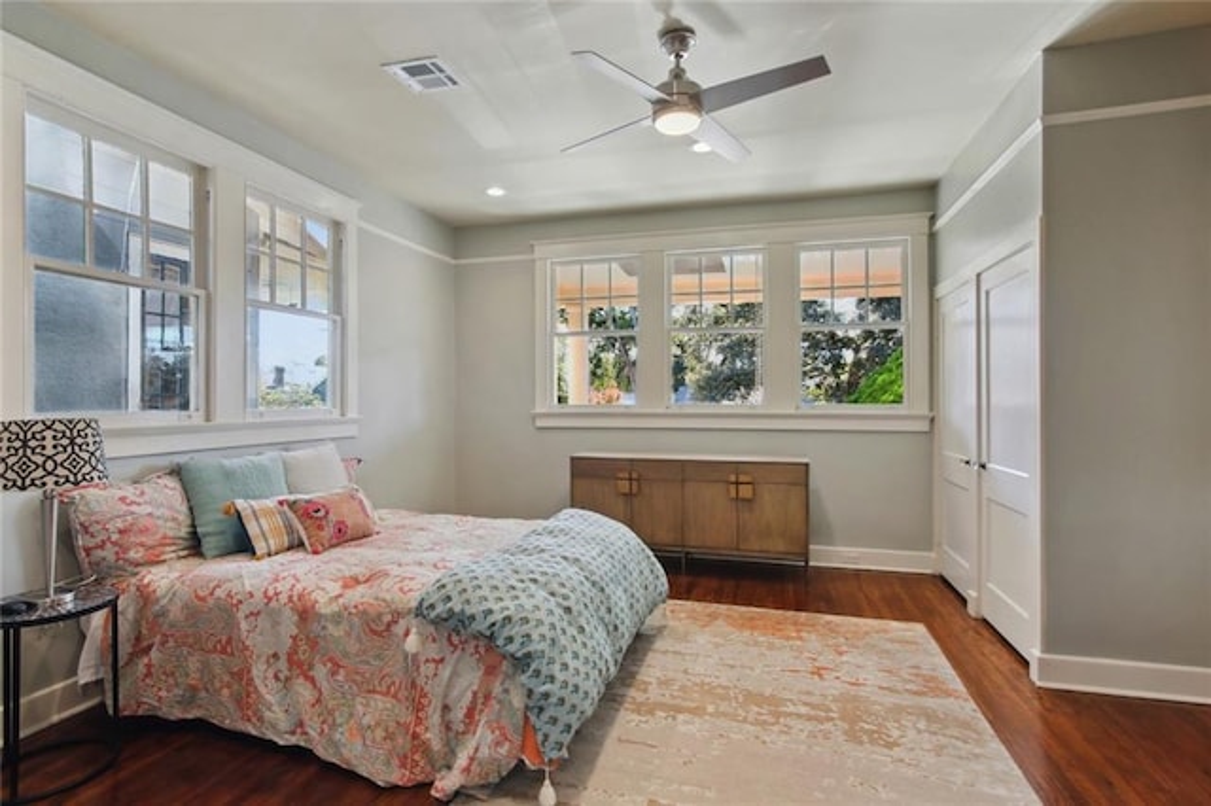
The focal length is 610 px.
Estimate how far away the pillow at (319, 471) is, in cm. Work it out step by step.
Opposite edges: (285, 476), (344, 464)
True span ≈ 34.1 cm
Span in pixels = √((344 − 285)² + (476 − 464)²) = 60 px
Distance from the camera = focal length × true span ÷ span in pixels = 610 × 34.1 ÷ 60 = 346.7 cm
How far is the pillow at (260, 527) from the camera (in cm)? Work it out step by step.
Opposite edges: (246, 499), (268, 557)
True span ≈ 28.3 cm
Span in pixels = √((268 − 246)² + (557 − 499)²) = 62 px
Distance from the camera = focal length × true span ÷ span in pixels = 610 × 28.3 ÷ 62 = 278.4 cm
